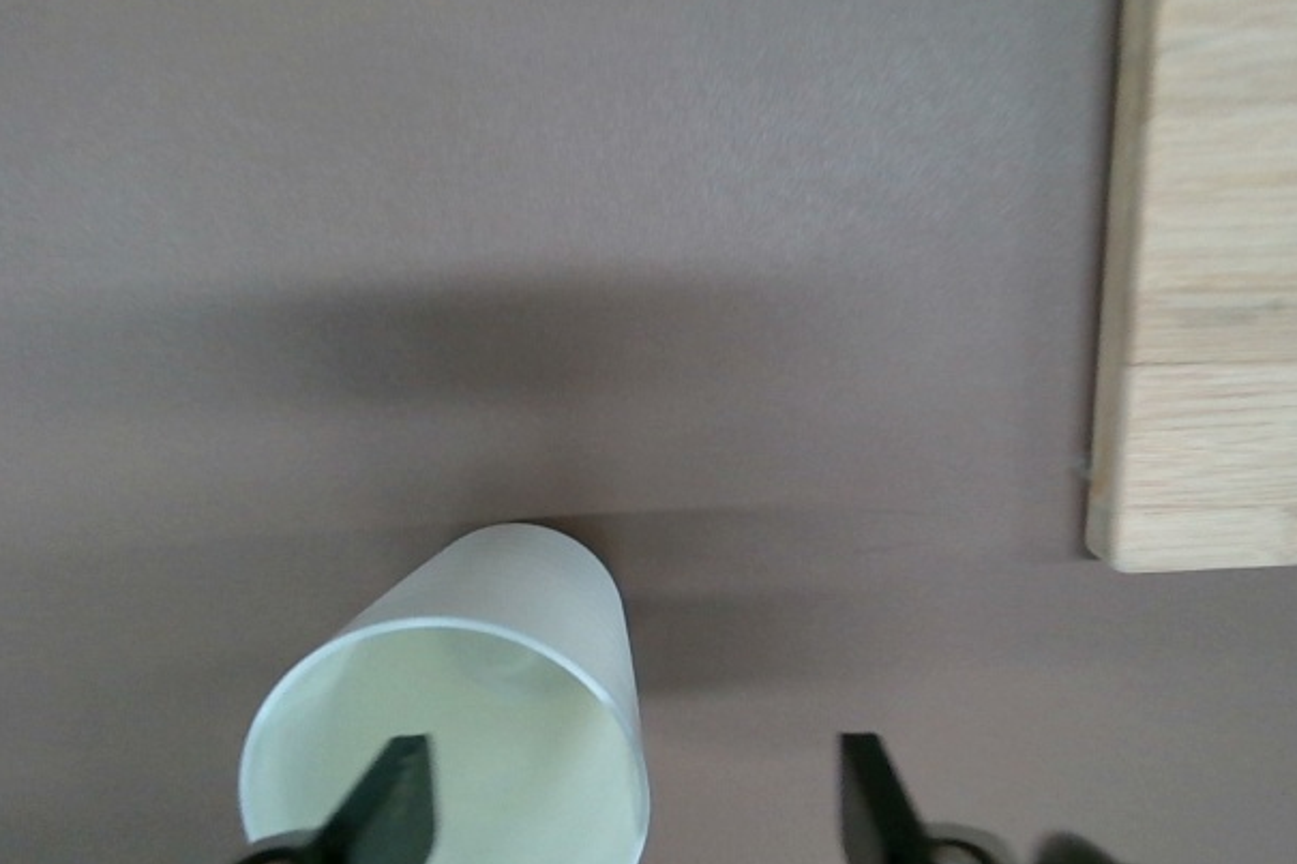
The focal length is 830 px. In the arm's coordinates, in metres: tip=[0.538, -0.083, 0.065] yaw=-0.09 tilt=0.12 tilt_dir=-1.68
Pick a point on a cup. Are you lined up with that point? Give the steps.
Cup: at (457, 751)
Spot straight below the gripper: (631, 757)
Gap right in the image: about -0.045 m
Gap up in the image: about -0.021 m
Image right, in the arm's axes = (cos(yaw), sin(yaw)) = (cos(-0.09), sin(-0.09)) = (0.996, -0.090)
Image up, in the arm's axes = (-sin(yaw), cos(yaw)) = (0.090, 0.996)
Move = gap right * image right + gap up * image up = -0.045 * (0.996, -0.090) + (-0.021) * (0.090, 0.996) = (-0.047, -0.017) m
New position = tip + move = (0.538, -0.083) + (-0.047, -0.017) = (0.491, -0.100) m
Distance to move = sqrt((-0.047)^2 + (-0.017)^2) = 0.050 m
Lined up (within 0.02 m)? 0.050 >= 0.02, so no
